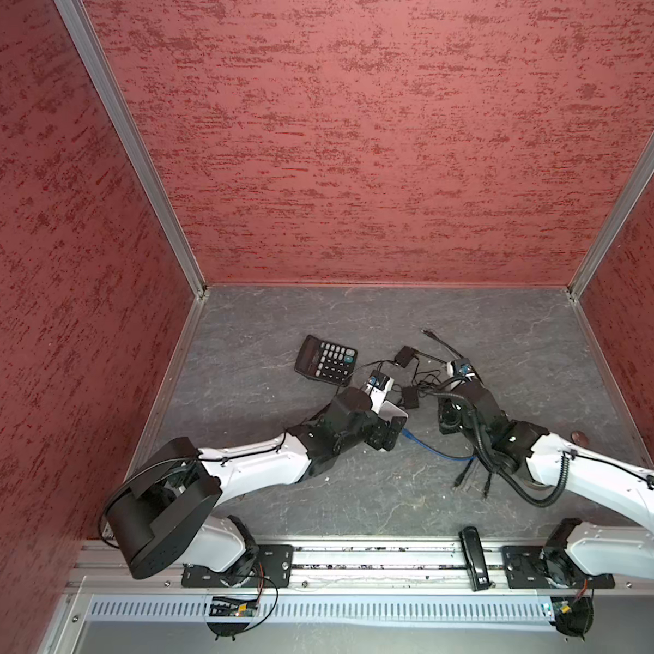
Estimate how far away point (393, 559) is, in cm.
77.1
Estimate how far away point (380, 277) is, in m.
1.26
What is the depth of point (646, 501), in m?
0.46
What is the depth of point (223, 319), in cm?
115.2
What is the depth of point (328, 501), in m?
0.83
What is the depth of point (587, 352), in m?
1.10
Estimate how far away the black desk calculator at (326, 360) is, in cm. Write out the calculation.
Opposite edges: (319, 381), (332, 340)
Actual span ≈ 11.7 cm
Span in the image = sqrt((332 - 319)^2 + (381 - 340)^2) = 43 px
Focal length ≈ 390 px
Depth = focal length * actual span / span in the image = 390 * 11.7 / 43 = 106.1 cm
